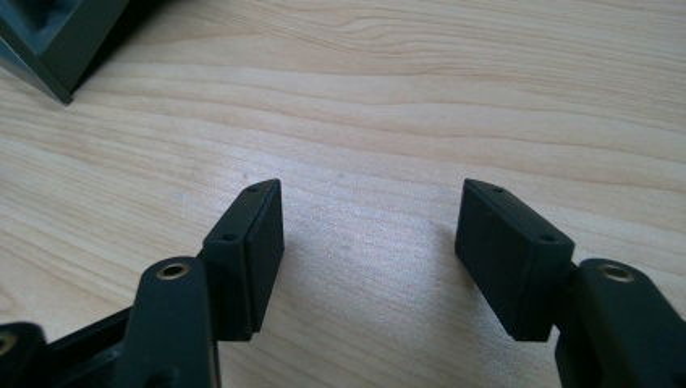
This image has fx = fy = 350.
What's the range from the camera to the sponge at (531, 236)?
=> no sponge visible
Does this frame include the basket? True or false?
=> true
